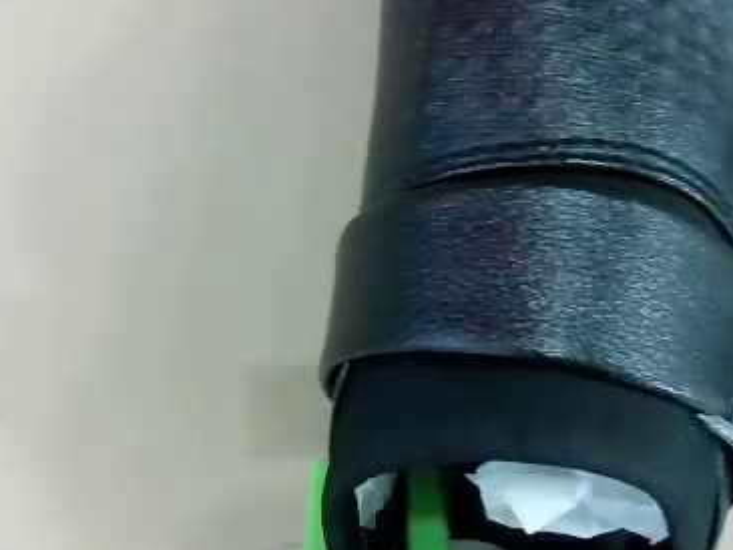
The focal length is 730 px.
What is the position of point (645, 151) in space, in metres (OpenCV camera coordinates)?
(0.035, -0.016, 0.087)

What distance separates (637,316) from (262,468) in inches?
5.57

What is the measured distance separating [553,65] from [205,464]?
0.152 m

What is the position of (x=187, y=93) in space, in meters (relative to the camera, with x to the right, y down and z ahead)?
(-0.043, -0.044, 0.169)

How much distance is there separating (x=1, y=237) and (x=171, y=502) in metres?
0.091

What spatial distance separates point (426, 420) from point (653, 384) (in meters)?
0.027

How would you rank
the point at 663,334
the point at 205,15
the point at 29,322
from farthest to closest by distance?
the point at 29,322 > the point at 205,15 > the point at 663,334

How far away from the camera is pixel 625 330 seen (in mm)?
81

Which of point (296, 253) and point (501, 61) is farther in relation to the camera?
point (296, 253)

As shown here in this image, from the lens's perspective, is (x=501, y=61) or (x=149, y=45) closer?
(x=501, y=61)

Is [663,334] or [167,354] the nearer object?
[663,334]

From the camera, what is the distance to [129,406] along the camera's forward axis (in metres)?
0.193

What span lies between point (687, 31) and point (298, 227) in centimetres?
11.0

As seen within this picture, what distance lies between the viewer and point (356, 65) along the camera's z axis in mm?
167

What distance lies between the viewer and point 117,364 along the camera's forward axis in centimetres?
18.9

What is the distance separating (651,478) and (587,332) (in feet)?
0.063

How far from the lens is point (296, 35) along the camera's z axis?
16.5cm

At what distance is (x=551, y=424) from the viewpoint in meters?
0.080

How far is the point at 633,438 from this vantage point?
0.261 feet

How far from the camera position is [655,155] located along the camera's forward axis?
8.7 centimetres

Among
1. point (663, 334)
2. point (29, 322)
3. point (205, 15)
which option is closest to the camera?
point (663, 334)

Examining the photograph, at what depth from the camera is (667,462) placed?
0.261ft

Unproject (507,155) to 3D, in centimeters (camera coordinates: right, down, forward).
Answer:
(1.8, -1.5, 8.9)
